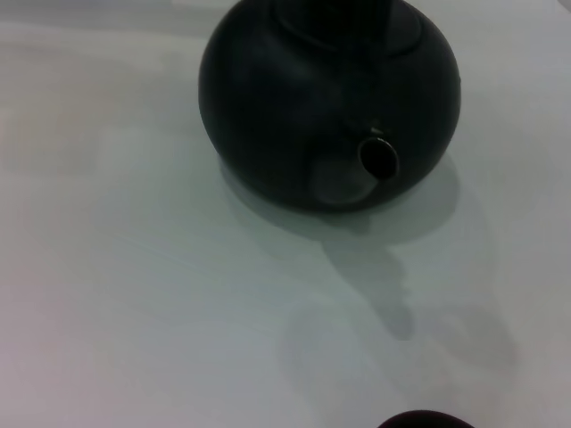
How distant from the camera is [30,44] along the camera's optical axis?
13.34 inches

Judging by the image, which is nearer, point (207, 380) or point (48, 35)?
point (207, 380)

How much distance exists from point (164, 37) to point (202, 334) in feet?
0.76

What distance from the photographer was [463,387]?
0.712ft

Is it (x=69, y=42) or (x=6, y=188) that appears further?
(x=69, y=42)

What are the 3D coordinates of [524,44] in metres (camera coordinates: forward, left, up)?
(0.432, -0.184, 0.136)

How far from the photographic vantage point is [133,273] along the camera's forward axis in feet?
0.76

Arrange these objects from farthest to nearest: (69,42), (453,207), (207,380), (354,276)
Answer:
(69,42)
(453,207)
(354,276)
(207,380)

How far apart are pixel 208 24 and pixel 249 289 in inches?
9.01

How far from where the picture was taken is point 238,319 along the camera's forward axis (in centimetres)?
22.4

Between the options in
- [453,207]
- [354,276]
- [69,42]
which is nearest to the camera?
[354,276]

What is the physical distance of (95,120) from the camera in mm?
298

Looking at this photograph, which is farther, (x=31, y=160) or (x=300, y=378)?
(x=31, y=160)

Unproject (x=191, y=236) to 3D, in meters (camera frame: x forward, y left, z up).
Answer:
(0.251, 0.047, -0.010)

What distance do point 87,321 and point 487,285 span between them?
0.580 feet

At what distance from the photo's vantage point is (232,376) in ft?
0.68

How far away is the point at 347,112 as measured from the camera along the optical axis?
210mm

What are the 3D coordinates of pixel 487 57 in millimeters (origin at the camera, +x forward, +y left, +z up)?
(409, -147, 119)

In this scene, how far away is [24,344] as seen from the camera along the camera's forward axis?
0.671ft

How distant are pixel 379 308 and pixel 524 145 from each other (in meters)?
0.17

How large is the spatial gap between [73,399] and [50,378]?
1.2 centimetres

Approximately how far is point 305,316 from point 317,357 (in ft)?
0.06

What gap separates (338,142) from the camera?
20.9cm
